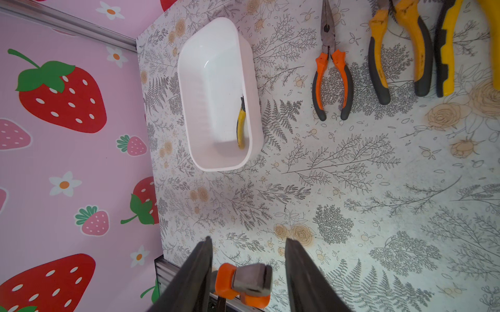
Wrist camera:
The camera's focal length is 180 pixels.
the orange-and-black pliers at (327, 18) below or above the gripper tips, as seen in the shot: Above
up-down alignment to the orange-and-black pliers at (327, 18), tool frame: 13.8 centimetres up
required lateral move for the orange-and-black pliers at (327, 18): Right
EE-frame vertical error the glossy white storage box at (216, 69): 6.8 centimetres up
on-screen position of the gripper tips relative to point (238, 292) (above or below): Above
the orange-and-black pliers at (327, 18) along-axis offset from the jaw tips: 24.9 centimetres
